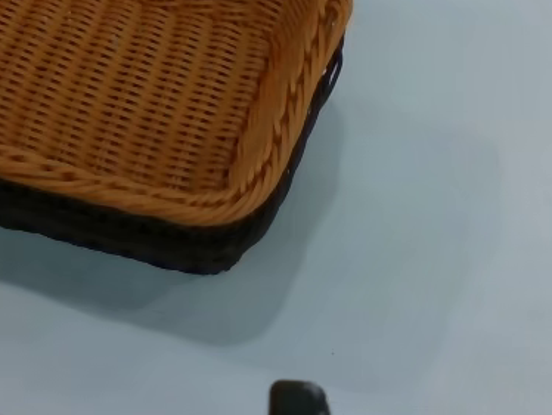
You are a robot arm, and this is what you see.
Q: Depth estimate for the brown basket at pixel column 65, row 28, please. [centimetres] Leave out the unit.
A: 56.7
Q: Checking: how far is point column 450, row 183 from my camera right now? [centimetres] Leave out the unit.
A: 56.9
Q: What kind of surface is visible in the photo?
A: A plain, pale blue-grey surface.
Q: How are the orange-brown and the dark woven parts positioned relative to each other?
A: The orange-brown woven part is on top of the dark woven part.
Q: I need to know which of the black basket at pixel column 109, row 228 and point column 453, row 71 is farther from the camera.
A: point column 453, row 71
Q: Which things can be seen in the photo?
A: The photo shows orange-brown wicker basketwork with a dark woven part, and the tip of a dark object at the bottom edge, which is probably part of the gripper.
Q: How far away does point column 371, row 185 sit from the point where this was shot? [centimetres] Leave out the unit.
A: 56.7
